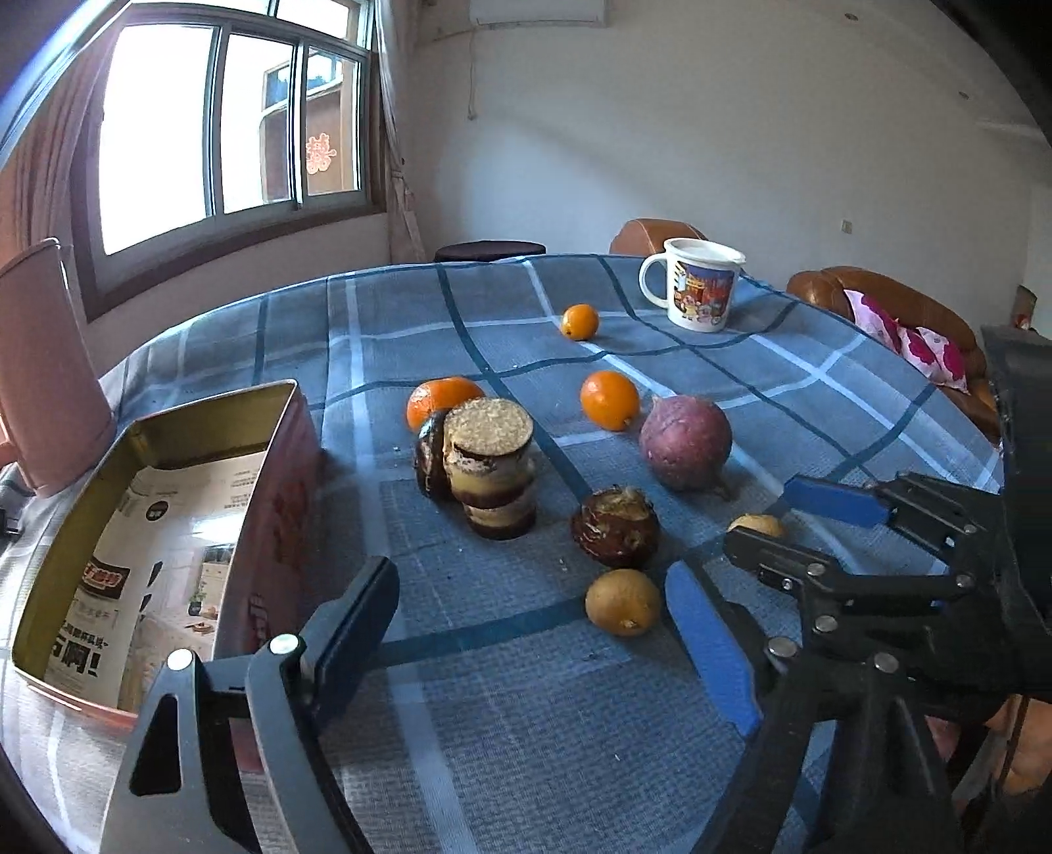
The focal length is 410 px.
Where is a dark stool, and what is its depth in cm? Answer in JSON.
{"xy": [480, 250], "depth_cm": 196.0}
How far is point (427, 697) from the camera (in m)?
0.115
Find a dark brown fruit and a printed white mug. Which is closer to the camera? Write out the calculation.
Dark brown fruit: pixel (615, 526), depth ≈ 15.8 cm
Printed white mug: pixel (703, 271), depth ≈ 37.7 cm
Compare the depths: 15.8 < 37.7
Closer: dark brown fruit
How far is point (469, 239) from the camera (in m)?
2.356
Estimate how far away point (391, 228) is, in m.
2.085
